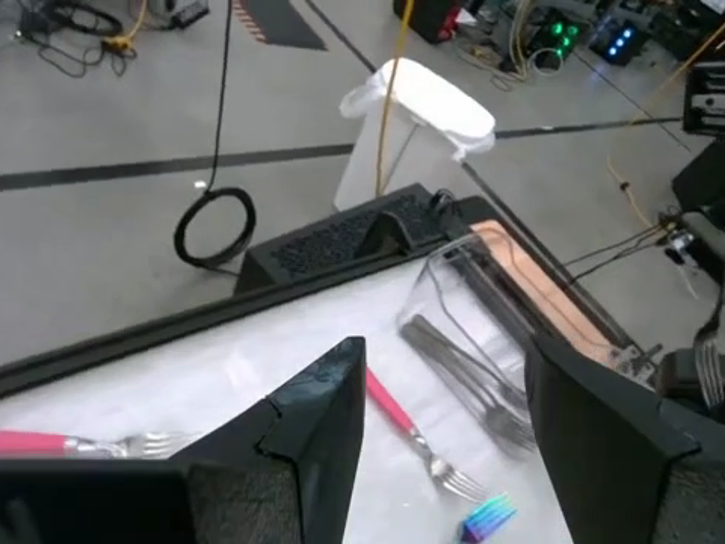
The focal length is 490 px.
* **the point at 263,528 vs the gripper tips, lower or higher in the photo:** lower
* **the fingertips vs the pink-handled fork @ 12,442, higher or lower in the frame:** higher
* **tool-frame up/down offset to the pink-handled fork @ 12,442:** 0.18 metres down
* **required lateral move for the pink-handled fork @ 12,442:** left
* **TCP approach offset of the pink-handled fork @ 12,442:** 0.20 metres
